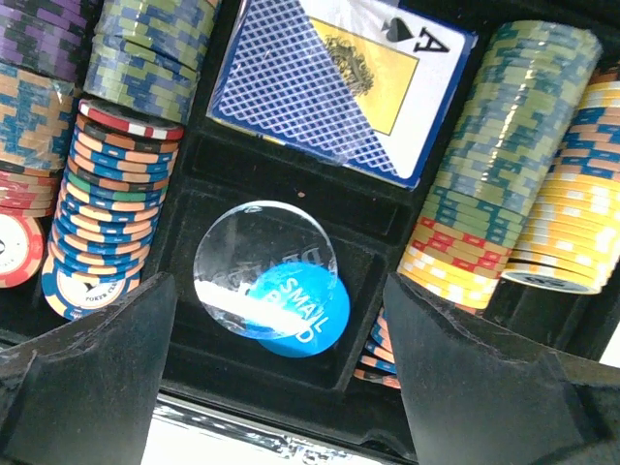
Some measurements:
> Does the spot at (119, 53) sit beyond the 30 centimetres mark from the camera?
Nope
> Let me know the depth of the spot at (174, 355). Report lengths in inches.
Roughly 7.2 inches
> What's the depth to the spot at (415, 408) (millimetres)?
Roughly 118 millimetres
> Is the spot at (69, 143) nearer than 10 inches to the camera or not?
Yep
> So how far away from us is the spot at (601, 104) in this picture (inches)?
Roughly 6.6 inches
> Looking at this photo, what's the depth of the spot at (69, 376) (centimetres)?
Roughly 7.1 centimetres
